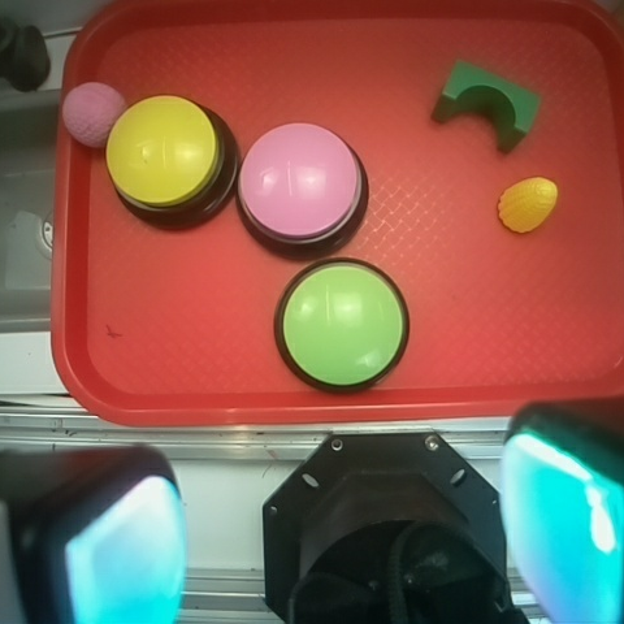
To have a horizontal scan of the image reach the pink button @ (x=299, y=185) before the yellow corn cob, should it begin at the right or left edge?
left
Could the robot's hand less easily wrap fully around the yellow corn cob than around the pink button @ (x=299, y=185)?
no
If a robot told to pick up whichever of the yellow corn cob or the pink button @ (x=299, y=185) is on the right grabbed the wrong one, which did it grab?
the pink button
